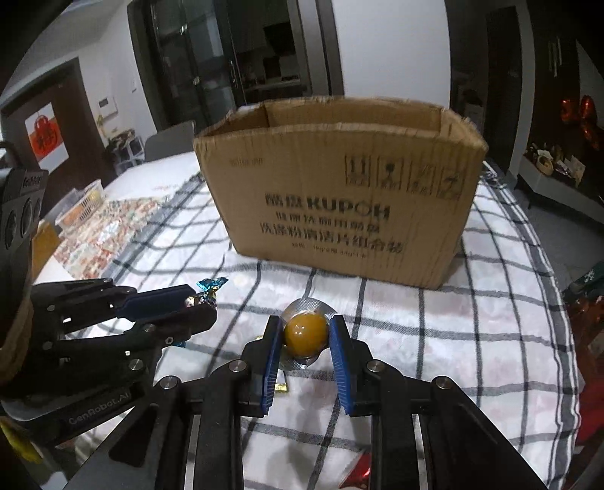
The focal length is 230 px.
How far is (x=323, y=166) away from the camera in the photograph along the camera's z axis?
0.489 ft

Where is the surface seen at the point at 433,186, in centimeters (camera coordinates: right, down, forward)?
(8.3, -4.7, 13.0)

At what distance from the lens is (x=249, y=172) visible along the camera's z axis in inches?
6.82

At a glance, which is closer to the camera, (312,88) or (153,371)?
(153,371)

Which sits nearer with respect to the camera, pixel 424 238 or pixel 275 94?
pixel 424 238

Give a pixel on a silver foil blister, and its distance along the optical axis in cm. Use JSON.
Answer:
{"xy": [305, 334], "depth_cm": 11.3}

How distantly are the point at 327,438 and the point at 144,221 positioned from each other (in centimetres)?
49.4

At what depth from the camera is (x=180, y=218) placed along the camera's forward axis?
1.220 feet

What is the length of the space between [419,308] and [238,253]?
209mm

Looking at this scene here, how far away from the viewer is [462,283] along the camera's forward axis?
0.676 feet

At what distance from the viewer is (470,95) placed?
1916 millimetres

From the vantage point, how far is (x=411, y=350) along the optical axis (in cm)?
17.2

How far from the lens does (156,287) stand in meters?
0.264

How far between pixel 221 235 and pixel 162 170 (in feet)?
1.830

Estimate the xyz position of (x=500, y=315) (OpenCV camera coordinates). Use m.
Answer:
(0.198, 0.056, 0.170)

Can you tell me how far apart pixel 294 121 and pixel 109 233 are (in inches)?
19.48

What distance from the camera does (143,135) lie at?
4.959ft
